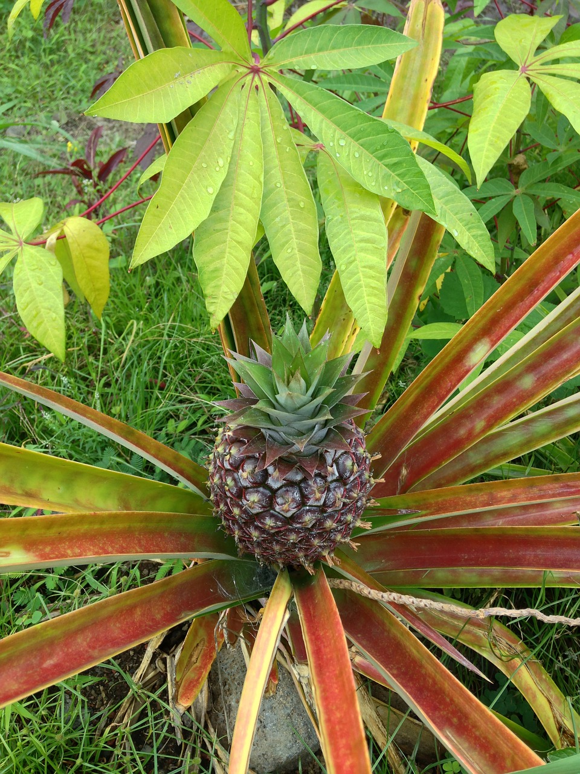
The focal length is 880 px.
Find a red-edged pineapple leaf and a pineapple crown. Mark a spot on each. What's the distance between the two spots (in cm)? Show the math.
Red-edged pineapple leaf: at (402, 611), depth ≈ 61.4 cm
Pineapple crown: at (293, 397), depth ≈ 57.3 cm
Gap across the image ≈ 16.7 cm
Depth gap = 61.4 - 57.3 = 4.1 cm
Total distance = sqrt(gap across the image^2 + depth gap^2) = sqrt(16.7^2 + 4.1^2) = 17.2 cm
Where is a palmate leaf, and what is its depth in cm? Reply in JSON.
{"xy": [232, 217], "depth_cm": 54.7}
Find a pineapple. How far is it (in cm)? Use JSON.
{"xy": [290, 453], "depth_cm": 58.8}
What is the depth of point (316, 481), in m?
0.583
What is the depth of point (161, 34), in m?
0.595
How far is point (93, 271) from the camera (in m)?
0.757
